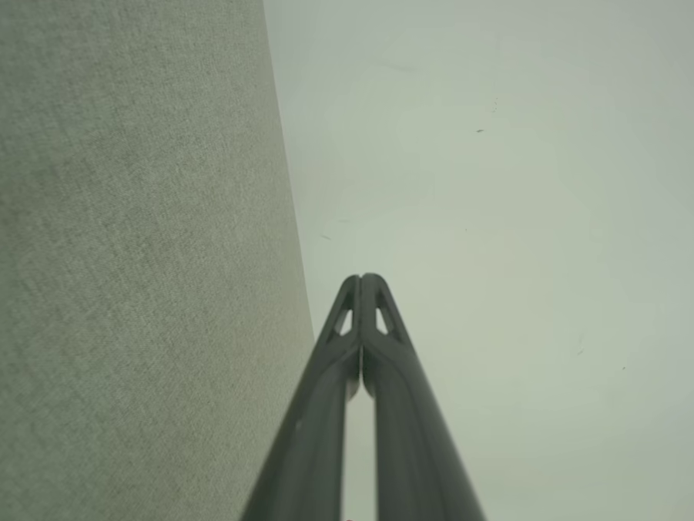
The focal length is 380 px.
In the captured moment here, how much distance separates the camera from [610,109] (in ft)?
1.395

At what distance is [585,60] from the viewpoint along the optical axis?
0.416 meters

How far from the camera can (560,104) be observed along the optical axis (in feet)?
1.422

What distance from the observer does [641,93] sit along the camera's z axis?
1.365 feet

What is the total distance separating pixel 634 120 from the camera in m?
0.425

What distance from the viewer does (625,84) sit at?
0.416 m
